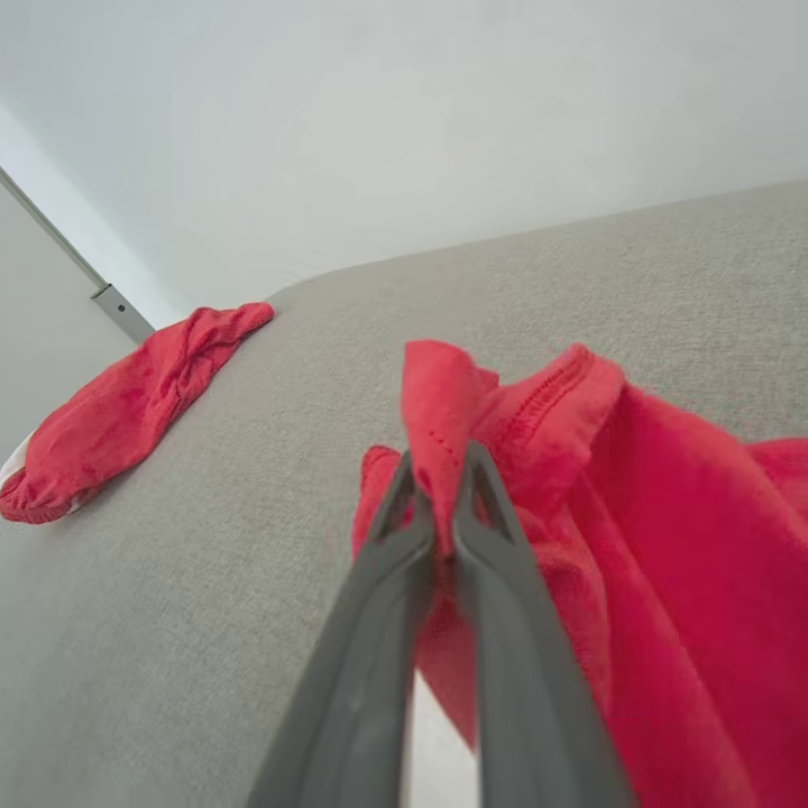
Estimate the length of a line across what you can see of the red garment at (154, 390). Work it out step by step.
Physical size: about 25.6 cm
Edge pixels: (1, 512), (265, 303)
Size in the image = sqrt((265 - 1)^2 + (512 - 303)^2) = 337 px
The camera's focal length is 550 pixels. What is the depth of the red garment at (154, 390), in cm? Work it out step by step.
Distance = focal length * physical size / size in the image = 550 * 25.6 / 337 = 41.8 cm
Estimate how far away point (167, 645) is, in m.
0.249
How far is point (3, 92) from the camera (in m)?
0.862
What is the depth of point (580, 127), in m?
0.491
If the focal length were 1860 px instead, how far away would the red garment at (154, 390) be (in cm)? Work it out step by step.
Distance = focal length * physical size / size in the image = 1860 * 25.6 / 337 = 141.3 cm
